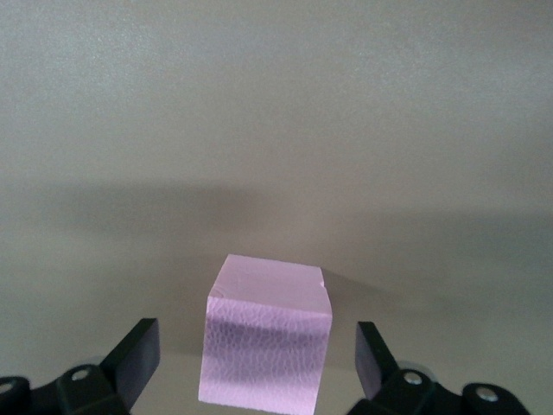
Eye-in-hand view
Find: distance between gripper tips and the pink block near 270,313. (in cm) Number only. 2.2
